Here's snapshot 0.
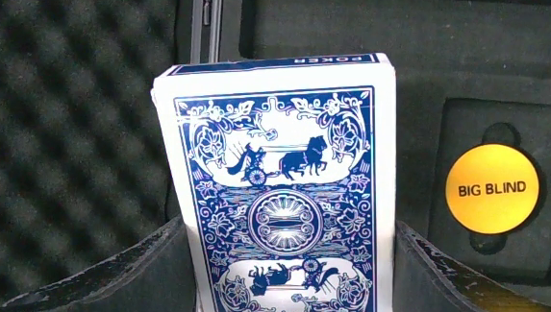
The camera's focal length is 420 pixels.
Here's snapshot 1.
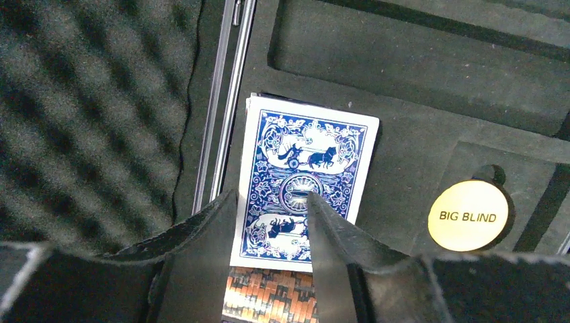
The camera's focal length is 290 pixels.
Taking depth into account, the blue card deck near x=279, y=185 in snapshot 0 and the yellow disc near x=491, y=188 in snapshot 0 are 14.4 cm apart.
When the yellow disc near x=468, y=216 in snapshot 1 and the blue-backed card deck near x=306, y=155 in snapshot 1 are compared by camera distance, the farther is the yellow disc.
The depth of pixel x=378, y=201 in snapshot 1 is 16.3 cm.
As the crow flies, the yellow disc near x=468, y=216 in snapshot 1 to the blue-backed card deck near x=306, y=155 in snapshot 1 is 11.3 cm.
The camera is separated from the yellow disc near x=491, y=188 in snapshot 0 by 20.8 cm.
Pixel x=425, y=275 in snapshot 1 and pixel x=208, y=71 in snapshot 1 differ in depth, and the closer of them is pixel x=425, y=275 in snapshot 1.
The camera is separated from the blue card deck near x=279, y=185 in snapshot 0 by 11.9 cm.
